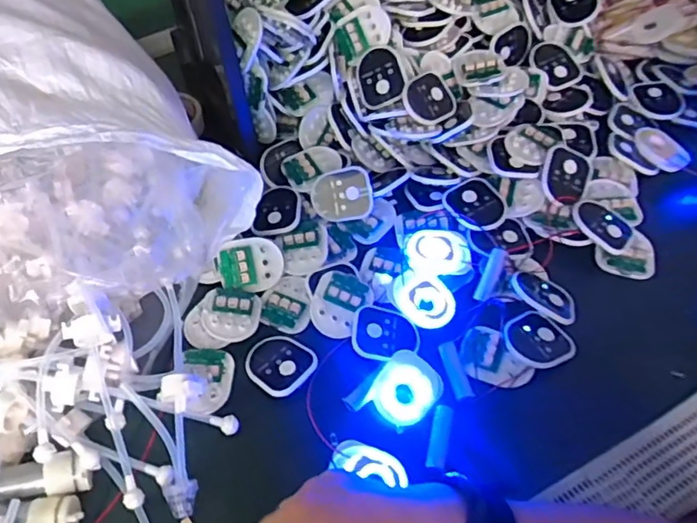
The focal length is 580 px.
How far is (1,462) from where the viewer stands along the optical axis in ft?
1.28

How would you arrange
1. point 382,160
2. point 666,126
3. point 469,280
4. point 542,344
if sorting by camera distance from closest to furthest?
point 542,344
point 469,280
point 382,160
point 666,126

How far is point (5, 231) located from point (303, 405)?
0.29 meters

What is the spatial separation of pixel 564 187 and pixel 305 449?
1.152 feet

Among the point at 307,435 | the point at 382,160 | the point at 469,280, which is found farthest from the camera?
the point at 382,160

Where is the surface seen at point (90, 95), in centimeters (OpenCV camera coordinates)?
(-21.7, -13.9, 47.1)

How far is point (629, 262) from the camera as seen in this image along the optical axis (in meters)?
0.56

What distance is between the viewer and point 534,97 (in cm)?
64.2

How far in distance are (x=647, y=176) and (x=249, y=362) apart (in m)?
0.46

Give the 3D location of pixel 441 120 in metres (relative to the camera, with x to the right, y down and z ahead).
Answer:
(0.089, -0.138, 0.581)

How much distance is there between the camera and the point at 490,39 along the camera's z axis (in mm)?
657

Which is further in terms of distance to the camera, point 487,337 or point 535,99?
point 535,99

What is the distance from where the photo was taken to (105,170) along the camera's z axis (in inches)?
20.82

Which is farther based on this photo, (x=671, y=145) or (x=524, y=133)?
(x=671, y=145)

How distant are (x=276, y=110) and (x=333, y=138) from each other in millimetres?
70

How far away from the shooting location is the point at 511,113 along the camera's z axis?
0.62 metres

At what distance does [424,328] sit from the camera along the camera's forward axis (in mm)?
509

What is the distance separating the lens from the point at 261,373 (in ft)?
1.54

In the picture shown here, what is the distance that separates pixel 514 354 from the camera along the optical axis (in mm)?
486

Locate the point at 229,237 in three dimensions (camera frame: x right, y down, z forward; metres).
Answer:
(-0.112, -0.022, 0.532)

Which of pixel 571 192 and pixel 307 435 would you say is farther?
pixel 571 192

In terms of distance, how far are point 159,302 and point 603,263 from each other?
0.41 m

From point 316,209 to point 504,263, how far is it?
0.18 meters
